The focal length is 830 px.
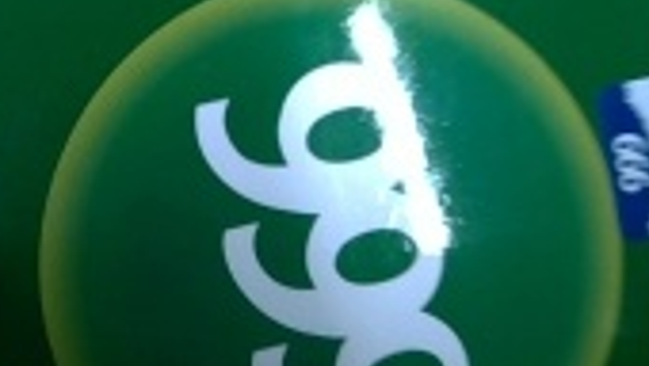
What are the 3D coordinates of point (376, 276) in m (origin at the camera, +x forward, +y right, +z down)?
(0.081, 0.005, 0.009)

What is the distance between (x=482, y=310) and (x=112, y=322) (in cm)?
3.5

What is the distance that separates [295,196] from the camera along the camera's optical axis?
8.0 cm

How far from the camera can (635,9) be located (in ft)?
0.265

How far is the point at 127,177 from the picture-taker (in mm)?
78

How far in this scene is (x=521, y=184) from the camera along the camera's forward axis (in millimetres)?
81

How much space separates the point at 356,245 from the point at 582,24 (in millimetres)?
30

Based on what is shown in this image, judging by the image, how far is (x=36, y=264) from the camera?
79 millimetres

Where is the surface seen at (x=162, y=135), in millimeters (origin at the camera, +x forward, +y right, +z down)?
(78, -15, -5)

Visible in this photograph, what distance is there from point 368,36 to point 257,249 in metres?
0.023

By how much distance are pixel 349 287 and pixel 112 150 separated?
26 millimetres

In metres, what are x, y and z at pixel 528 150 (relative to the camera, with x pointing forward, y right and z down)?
(0.081, 0.019, -0.003)

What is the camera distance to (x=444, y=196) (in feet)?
0.265

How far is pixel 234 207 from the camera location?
0.079 meters

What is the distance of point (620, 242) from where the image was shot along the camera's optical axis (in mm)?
83

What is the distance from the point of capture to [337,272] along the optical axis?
8.1cm
